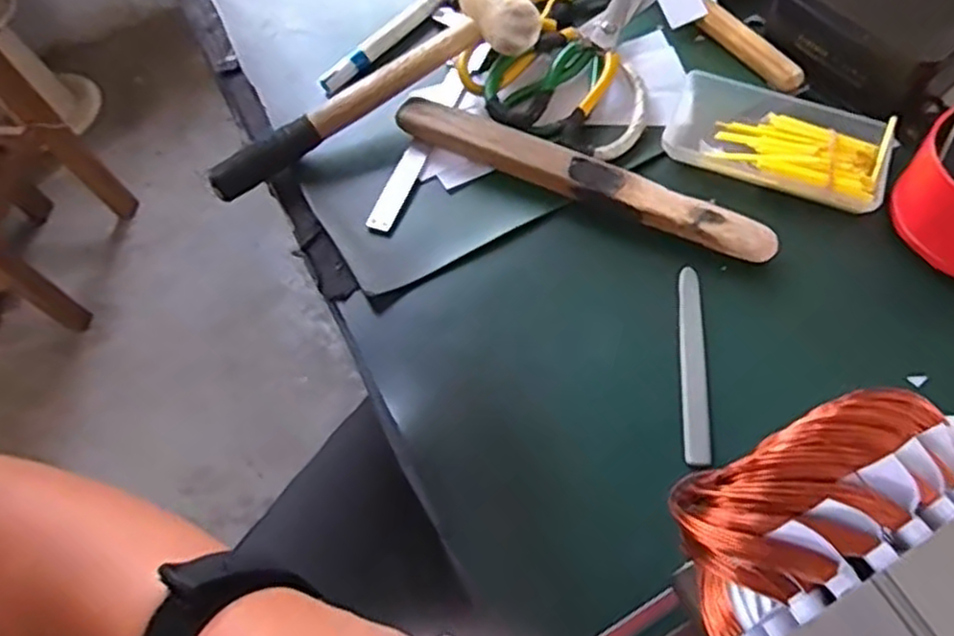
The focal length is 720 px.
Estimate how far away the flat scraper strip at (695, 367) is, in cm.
44.1
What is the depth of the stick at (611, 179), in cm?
49.6
